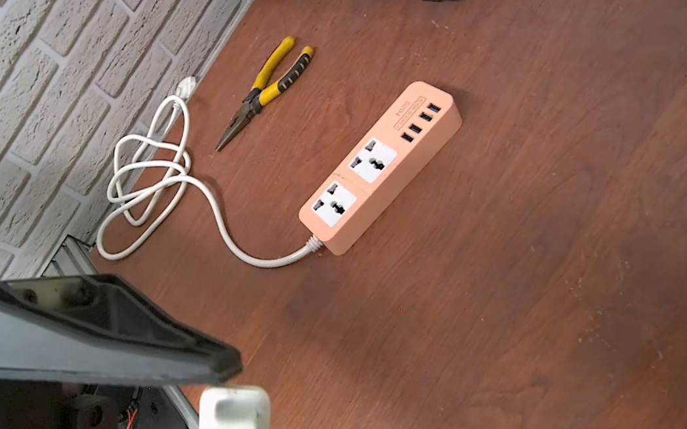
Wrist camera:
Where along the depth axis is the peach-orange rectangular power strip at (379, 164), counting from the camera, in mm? 422 millimeters
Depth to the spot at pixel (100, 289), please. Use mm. 129 millimeters
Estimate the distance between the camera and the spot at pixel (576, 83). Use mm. 410 millimeters
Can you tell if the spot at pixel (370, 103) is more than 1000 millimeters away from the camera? nope
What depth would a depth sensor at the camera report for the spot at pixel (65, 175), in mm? 599 millimeters
